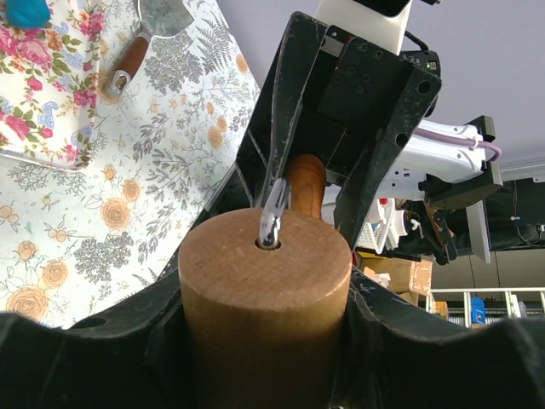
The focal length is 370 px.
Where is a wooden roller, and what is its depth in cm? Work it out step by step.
Position in the image: (262, 296)
Edges: (180, 282), (348, 282)
Apparent size = 348 − 180 = 168 px
Real size ≈ 3.4 cm
Depth = focal length × real size / apparent size = 370 × 3.4 / 168 = 7.5 cm
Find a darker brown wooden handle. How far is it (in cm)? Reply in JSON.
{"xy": [129, 64], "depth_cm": 50.2}
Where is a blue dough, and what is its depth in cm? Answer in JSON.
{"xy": [26, 17], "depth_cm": 38.6}
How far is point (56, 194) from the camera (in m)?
0.414
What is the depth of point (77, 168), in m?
0.421
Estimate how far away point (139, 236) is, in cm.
50.4
